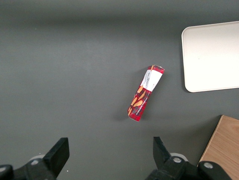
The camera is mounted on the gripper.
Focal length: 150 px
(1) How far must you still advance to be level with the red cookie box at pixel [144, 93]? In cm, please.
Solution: 36.7 cm.
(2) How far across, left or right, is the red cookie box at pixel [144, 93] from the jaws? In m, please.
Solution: 0.103 m right.
